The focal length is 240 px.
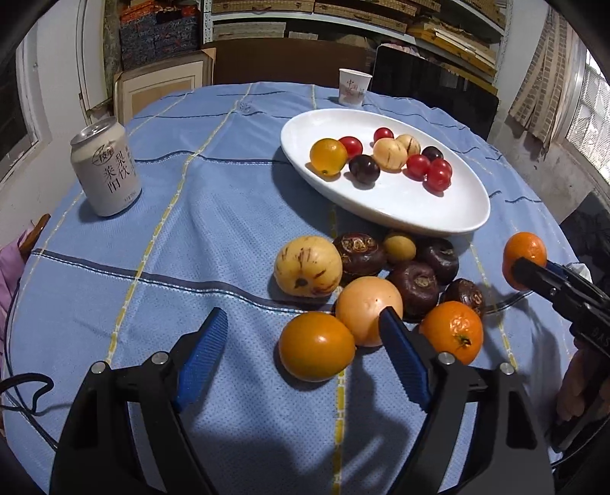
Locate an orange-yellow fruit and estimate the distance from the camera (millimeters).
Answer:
(317, 347), 103 millimeters

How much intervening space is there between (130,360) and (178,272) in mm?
74

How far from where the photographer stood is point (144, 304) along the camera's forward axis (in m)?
0.14

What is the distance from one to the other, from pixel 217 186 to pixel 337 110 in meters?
0.22

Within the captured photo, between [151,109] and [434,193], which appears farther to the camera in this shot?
[151,109]

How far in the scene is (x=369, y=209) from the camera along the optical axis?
0.16m

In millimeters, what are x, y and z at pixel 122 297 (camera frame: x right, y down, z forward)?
(-133, 35, 134)

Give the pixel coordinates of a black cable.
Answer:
(42, 377)

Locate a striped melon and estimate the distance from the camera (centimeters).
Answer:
(307, 267), 13.0 centimeters

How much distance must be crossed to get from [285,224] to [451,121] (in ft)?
2.20

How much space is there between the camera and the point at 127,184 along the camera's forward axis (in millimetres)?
177

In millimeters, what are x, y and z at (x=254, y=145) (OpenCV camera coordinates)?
(-60, -134, 273)

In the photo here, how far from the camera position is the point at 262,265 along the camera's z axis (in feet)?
0.54

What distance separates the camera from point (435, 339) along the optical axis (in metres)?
0.11

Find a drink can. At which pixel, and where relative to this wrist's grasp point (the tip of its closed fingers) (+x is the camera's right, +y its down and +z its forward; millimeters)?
(107, 168), offset (-174, -109, 15)

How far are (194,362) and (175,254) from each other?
0.371 ft

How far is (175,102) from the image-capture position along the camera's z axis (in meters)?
0.40

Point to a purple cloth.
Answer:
(8, 274)

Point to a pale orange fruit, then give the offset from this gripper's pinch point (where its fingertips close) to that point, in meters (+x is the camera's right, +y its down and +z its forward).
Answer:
[366, 305], offset (0.037, -0.004, -0.005)

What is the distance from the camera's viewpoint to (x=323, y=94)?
48.1cm

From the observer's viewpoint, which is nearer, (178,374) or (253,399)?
(178,374)

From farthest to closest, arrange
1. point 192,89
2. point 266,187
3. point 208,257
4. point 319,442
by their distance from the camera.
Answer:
point 192,89 → point 266,187 → point 208,257 → point 319,442

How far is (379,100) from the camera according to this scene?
51.4 cm
